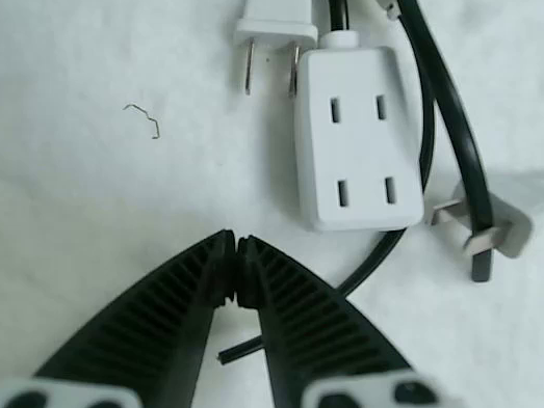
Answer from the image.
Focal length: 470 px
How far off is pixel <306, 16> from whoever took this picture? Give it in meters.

0.138 m

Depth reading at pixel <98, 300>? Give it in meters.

0.138 m

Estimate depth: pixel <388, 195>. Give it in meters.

0.125 m

